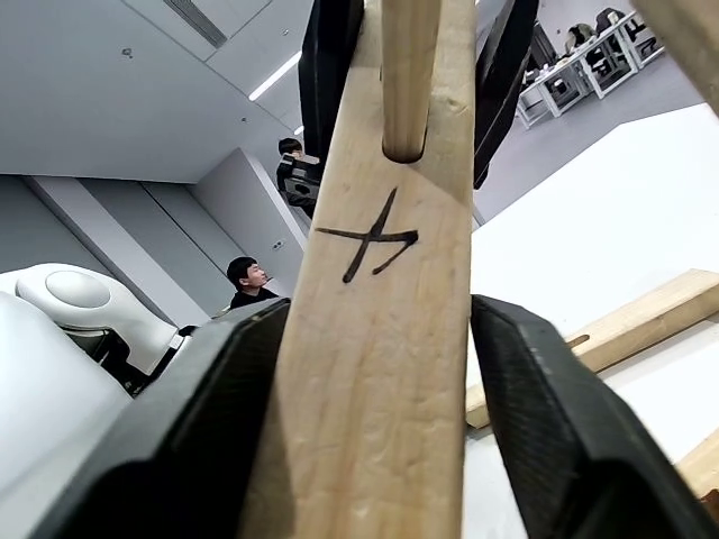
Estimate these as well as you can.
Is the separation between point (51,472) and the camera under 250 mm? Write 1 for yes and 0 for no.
1
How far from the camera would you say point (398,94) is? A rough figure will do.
86 mm.
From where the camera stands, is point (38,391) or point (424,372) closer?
Point (424,372).
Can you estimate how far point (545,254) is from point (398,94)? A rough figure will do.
461 mm.
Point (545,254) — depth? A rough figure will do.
482 mm.
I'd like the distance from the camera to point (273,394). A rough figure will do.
74 mm.
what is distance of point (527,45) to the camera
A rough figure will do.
104 mm.
